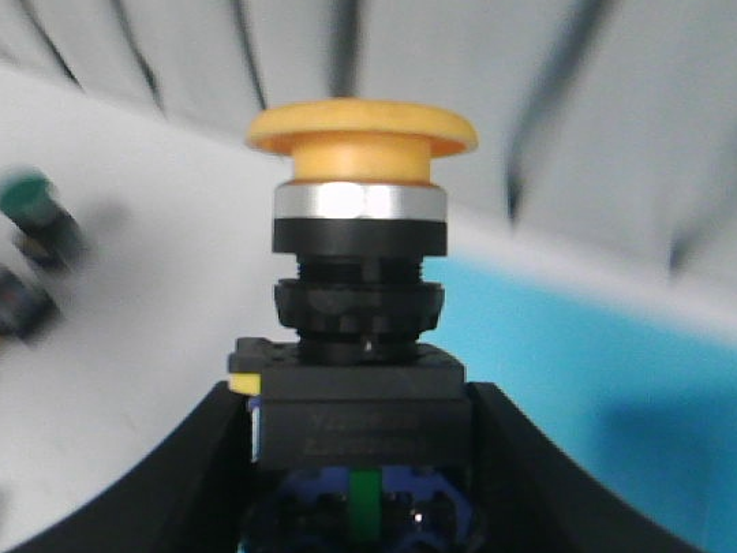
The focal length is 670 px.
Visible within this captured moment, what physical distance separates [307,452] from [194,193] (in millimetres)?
462

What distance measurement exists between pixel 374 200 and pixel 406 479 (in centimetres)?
4.2

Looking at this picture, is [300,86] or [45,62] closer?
[300,86]

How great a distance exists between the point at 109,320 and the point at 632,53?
14.27 inches

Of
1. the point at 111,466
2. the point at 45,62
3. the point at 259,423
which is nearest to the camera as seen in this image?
the point at 259,423

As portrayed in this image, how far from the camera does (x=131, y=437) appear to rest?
416mm

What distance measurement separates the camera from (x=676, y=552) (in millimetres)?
69

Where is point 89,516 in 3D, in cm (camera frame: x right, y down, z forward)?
(-3.0, 2.5, 7.2)

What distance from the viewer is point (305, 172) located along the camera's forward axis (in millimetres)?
105

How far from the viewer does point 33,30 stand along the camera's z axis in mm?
577

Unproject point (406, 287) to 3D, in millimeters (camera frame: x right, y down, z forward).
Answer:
(6, 2, 106)

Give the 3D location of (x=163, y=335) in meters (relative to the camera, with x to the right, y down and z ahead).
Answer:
(-0.140, 0.040, 0.458)

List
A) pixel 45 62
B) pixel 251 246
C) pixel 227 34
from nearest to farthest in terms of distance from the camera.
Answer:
pixel 227 34 → pixel 251 246 → pixel 45 62

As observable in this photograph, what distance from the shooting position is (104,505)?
0.243 feet

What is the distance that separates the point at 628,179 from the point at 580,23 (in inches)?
4.00

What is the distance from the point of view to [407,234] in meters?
0.10

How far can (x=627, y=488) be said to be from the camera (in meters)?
0.39

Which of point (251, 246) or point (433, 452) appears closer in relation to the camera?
point (433, 452)

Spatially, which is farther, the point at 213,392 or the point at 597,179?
the point at 597,179

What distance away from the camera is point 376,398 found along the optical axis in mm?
100

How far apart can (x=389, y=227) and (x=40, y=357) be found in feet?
1.36

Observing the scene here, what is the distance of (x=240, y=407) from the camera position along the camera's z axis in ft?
0.33

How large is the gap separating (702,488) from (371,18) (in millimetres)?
323
